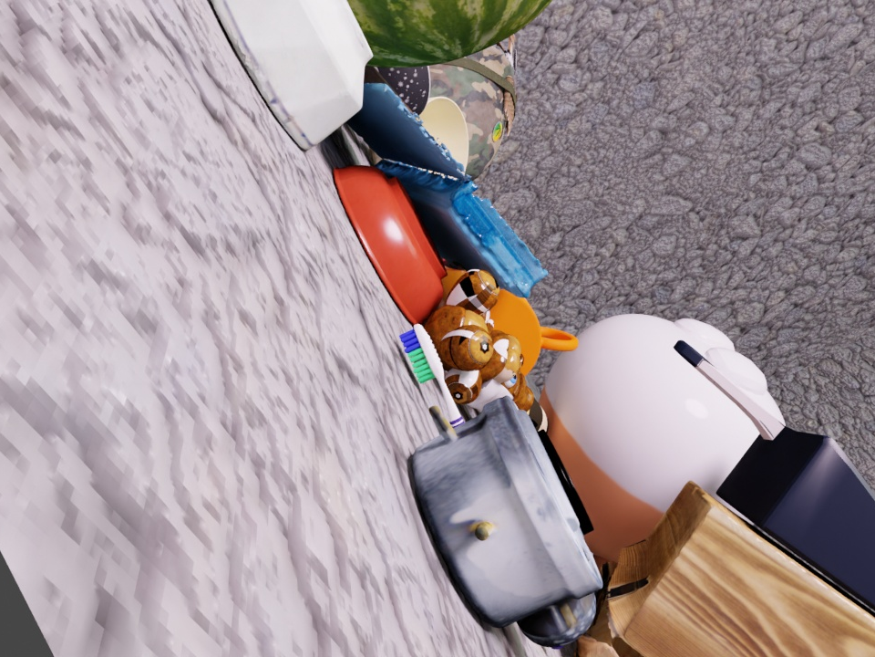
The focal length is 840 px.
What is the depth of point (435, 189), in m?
0.619
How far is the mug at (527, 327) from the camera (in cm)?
67.1
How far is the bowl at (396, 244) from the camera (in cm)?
57.4
